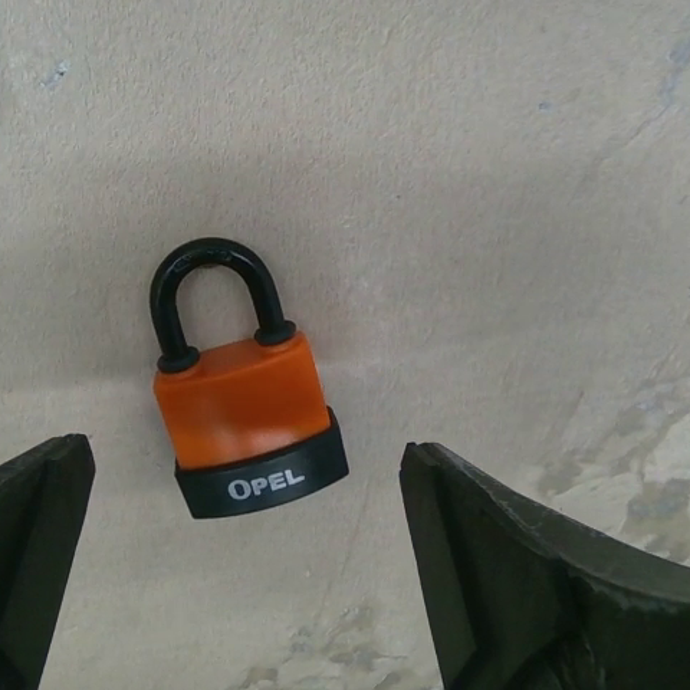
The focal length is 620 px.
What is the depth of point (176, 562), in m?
0.204
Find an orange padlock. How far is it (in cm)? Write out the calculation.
Pixel: (249, 420)
Endpoints: (202, 239), (271, 507)
Apparent span = sqrt((271 - 202)^2 + (507 - 239)^2) = 277 px
Physical span: about 7.2 cm
Distance = focal length * physical span / apparent span = 620 * 7.2 / 277 = 16.1 cm
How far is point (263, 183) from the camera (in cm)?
15.3
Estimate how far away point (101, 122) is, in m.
0.142
